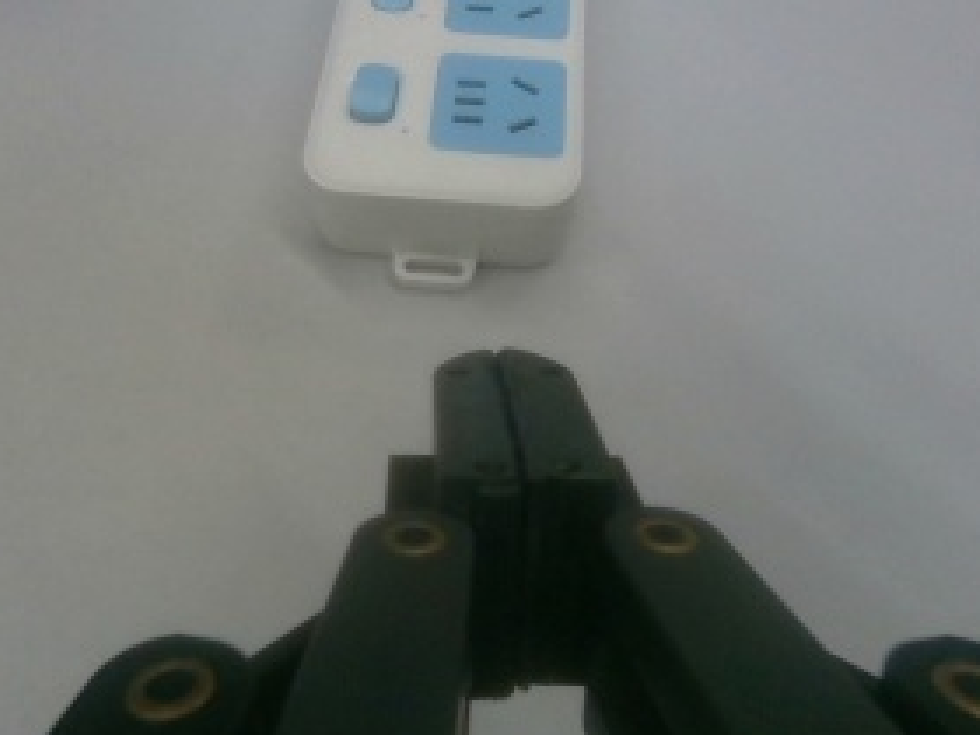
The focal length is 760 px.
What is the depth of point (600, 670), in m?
0.07
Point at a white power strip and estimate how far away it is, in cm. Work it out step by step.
Pixel: (449, 113)
Opposite edges: (313, 115), (582, 115)
Size in the image = 582 - 313 = 269 px
Physical size: about 7.0 cm
Depth = focal length * physical size / size in the image = 760 * 7.0 / 269 = 19.8 cm
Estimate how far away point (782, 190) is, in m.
0.22
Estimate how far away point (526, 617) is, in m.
0.08
